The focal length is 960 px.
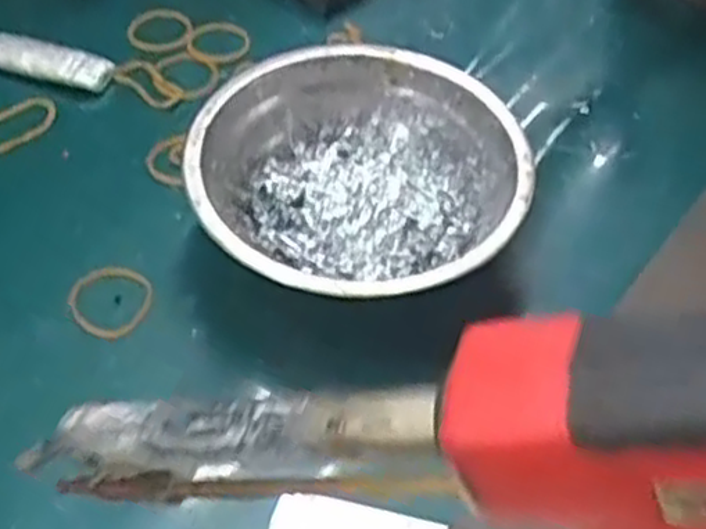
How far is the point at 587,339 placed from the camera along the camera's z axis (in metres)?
0.149

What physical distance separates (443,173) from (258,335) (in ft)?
0.350

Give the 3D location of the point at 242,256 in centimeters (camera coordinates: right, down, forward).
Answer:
(-3.8, -0.3, 33.0)

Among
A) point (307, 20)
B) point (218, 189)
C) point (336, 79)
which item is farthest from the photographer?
point (307, 20)

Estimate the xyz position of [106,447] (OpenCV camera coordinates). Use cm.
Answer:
(-4.9, 3.7, 19.2)

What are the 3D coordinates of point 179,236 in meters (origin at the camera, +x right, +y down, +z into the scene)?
(-0.069, -0.011, 0.384)

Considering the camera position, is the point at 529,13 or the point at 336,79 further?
the point at 529,13

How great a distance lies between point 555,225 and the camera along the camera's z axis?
39.1 cm

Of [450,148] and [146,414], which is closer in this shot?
[146,414]

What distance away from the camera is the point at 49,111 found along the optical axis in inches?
16.83

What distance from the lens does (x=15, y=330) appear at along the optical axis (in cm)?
35.3

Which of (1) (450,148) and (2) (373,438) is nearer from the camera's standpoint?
(2) (373,438)

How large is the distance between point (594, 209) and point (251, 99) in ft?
0.483

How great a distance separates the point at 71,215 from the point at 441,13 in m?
0.212

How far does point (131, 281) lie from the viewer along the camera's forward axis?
14.51 inches

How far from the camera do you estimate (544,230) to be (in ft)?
1.267

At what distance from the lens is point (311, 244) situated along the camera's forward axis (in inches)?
14.42

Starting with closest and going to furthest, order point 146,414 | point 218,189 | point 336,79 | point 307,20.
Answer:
point 146,414, point 218,189, point 336,79, point 307,20

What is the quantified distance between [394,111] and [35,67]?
0.166 meters

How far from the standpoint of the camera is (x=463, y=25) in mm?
483

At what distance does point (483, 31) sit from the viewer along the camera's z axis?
1.586 feet

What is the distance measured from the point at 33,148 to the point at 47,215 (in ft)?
0.136

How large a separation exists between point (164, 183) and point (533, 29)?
0.681 ft
